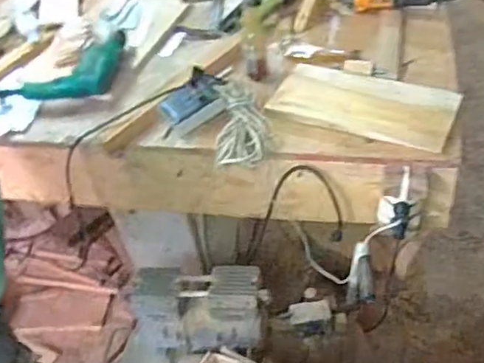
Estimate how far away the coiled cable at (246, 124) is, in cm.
121.2
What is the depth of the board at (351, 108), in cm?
127.0
